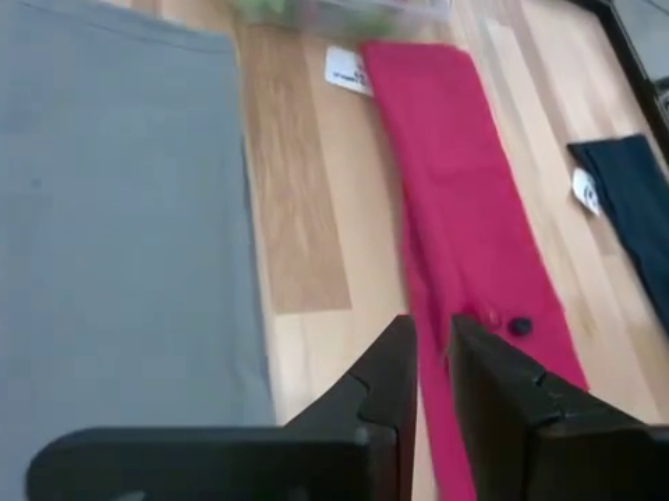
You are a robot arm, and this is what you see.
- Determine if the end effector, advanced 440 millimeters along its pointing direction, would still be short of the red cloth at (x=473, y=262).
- Nope.
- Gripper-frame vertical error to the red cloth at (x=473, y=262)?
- Down 60 millimeters.
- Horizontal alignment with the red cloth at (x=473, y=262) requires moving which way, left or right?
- Right.
